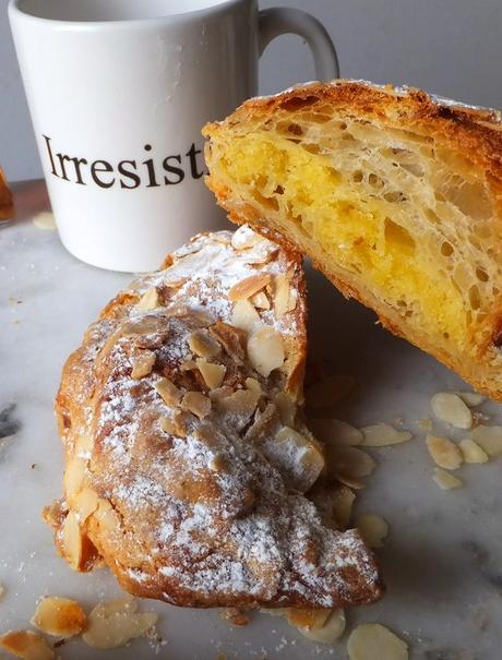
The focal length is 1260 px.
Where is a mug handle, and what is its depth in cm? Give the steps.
Location: (303, 30)
Opposite edges: (262, 10), (338, 66)
Size in pixels = √((338 - 262)² + (66 - 10)²) = 94 px
Physical size ≈ 3.2 cm
Distance = focal length × physical size / size in pixels = 1260 × 3.2 / 94 = 42.9 cm
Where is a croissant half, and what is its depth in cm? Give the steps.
Location: (202, 440)
Opposite edges: (176, 253), (225, 603)
Size in pixels = √((225 - 176)² + (603 - 253)²) = 353 px
Physical size ≈ 9.2 cm
Distance = focal length × physical size / size in pixels = 1260 × 9.2 / 353 = 32.8 cm
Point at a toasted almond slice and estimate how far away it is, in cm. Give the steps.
Location: (117, 624)
Opposite edges: (83, 634), (156, 614)
Size in pixels = √((156 - 83)² + (634 - 614)²) = 76 px
Physical size ≈ 1.9 cm
Distance = focal length × physical size / size in pixels = 1260 × 1.9 / 76 = 31.5 cm
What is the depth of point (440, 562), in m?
0.327
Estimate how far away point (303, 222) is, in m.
0.361
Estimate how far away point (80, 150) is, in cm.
40.7
